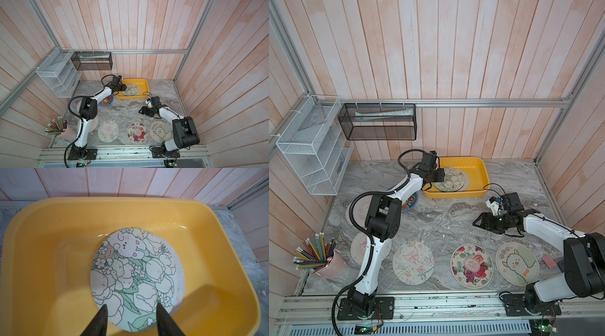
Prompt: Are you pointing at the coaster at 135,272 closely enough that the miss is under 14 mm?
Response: No

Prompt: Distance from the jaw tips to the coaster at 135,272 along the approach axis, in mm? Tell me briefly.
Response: Around 85 mm forward.

